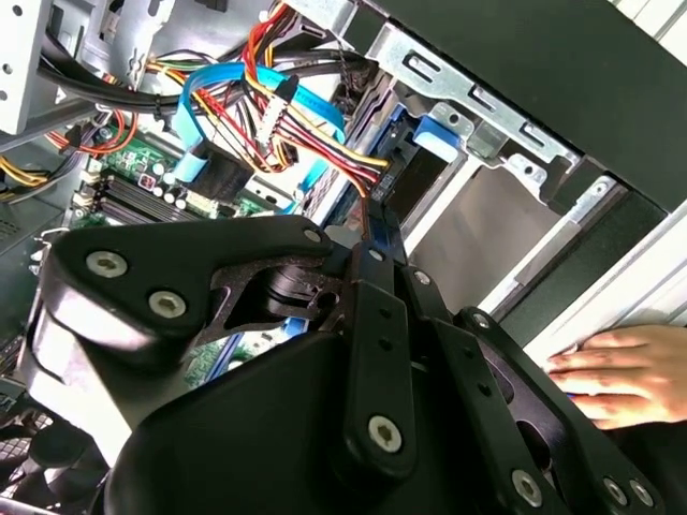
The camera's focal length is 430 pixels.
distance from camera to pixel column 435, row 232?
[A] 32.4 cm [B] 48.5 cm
A
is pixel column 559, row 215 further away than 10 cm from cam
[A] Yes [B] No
A
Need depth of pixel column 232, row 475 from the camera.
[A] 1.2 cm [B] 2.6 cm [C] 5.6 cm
C
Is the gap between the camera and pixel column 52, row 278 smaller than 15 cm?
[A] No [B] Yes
B
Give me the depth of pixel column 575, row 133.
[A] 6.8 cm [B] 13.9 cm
B
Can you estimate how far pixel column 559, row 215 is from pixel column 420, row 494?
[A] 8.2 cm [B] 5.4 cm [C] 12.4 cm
C
